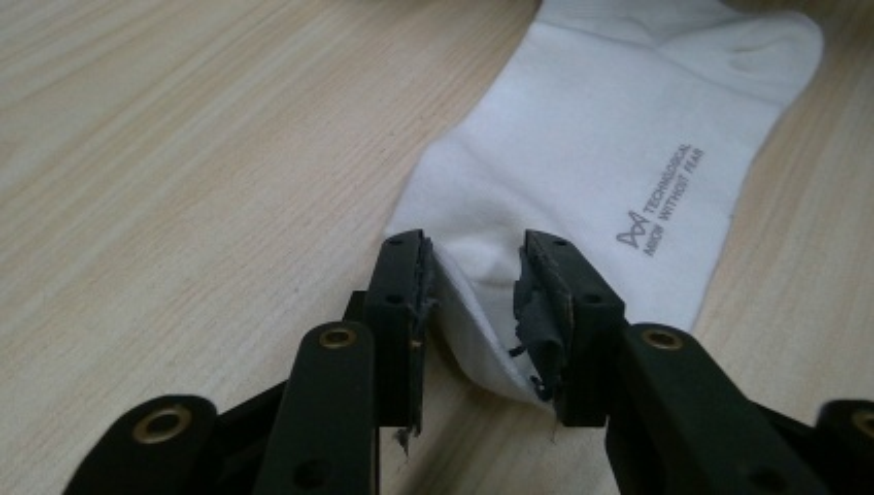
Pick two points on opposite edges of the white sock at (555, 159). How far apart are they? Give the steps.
Actual size ~ 8.2 cm
Endpoints: (467, 117), (721, 239)
Size in the image = sqrt((721 - 467)**2 + (239 - 117)**2) = 282 px
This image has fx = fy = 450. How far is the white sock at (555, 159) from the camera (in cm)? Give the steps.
Distance from the camera = focal length * actual size / size in the image = 450 * 8.2 / 282 = 13.1 cm
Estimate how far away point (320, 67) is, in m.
0.15
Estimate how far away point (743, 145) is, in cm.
14.1
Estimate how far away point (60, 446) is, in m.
0.10
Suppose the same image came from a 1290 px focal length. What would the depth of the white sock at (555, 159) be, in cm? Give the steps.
Distance from the camera = focal length * actual size / size in the image = 1290 * 8.2 / 282 = 37.5 cm
